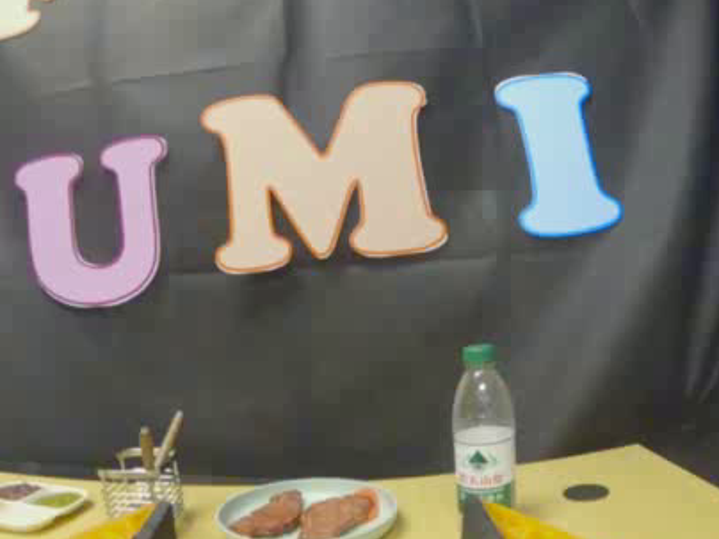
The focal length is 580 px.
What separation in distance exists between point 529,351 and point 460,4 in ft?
2.35

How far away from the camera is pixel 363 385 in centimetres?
92.1

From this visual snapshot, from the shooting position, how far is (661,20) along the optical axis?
3.038 ft

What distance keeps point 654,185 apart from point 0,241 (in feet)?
3.89

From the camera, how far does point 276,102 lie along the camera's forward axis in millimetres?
964

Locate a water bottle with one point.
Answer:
(483,429)

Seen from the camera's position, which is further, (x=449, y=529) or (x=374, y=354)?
(x=374, y=354)

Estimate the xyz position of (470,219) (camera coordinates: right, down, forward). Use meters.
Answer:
(0.181, -0.093, 0.931)

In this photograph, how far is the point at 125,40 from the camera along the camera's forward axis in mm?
993

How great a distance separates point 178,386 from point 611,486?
0.70 meters

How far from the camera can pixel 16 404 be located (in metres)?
0.93

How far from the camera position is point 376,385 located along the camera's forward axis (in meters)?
0.92

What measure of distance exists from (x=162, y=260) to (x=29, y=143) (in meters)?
0.41

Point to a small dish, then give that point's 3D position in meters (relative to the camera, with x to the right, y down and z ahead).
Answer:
(24, 502), at (-0.447, 0.359, 0.631)

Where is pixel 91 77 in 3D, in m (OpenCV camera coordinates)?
(-0.511, -0.432, 0.988)

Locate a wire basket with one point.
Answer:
[145,490]

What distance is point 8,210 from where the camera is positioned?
0.97 metres

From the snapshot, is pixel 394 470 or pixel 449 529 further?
pixel 394 470

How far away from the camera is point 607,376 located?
2.796ft
